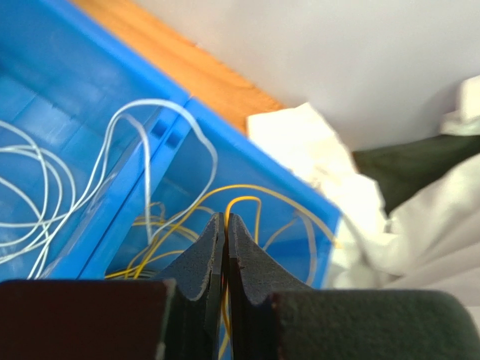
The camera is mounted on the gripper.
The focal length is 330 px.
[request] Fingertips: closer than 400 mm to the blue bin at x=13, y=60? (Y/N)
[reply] Y.
